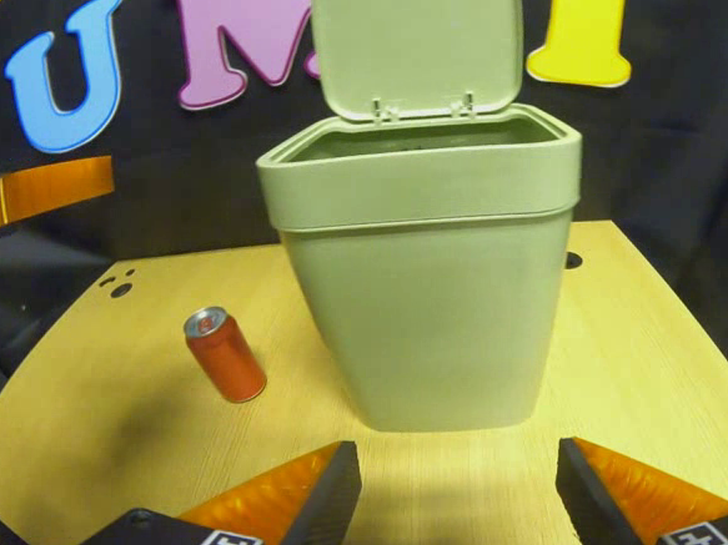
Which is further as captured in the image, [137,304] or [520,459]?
[137,304]

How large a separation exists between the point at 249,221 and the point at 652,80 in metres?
0.718

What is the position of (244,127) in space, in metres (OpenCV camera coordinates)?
(-0.191, -0.244, 0.556)

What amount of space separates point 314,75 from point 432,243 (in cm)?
40.1

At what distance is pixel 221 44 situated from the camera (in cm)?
45.2

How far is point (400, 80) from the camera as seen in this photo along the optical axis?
1.095 ft

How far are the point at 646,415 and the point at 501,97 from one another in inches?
14.77

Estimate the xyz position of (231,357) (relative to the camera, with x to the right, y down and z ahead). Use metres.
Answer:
(-0.143, 0.098, 0.401)

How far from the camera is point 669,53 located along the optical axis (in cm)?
36.3

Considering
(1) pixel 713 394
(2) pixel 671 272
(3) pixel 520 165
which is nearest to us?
(3) pixel 520 165

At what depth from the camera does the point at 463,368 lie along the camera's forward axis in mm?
287

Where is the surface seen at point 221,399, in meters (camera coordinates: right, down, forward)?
(-0.178, 0.168, 0.441)

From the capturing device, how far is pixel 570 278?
1.658 feet

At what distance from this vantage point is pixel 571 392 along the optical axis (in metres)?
0.345

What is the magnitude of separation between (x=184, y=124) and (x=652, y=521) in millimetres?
692

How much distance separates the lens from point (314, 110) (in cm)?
52.8

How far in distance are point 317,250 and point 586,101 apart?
0.477 m

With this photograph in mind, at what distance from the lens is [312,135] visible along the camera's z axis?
322 mm

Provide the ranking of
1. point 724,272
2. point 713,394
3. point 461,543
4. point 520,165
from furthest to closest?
point 724,272 > point 713,394 > point 461,543 > point 520,165

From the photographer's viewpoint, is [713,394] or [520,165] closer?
[520,165]

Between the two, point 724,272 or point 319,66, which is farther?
point 724,272

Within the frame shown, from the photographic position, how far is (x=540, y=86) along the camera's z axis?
1.505 ft

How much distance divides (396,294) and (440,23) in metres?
0.277
